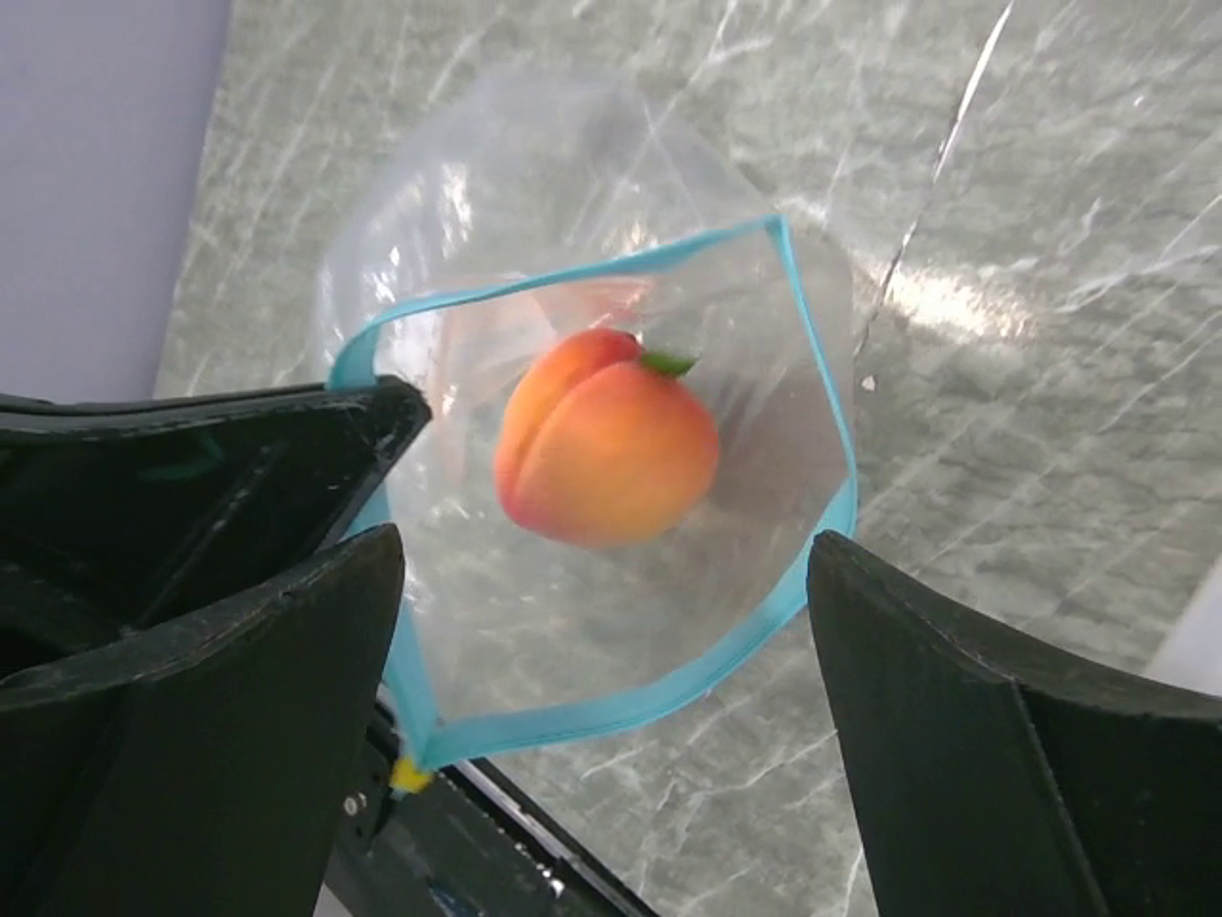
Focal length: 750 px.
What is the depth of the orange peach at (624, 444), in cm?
25.8
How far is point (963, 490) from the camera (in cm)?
26.7
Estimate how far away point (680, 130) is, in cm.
32.7
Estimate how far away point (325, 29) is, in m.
0.461
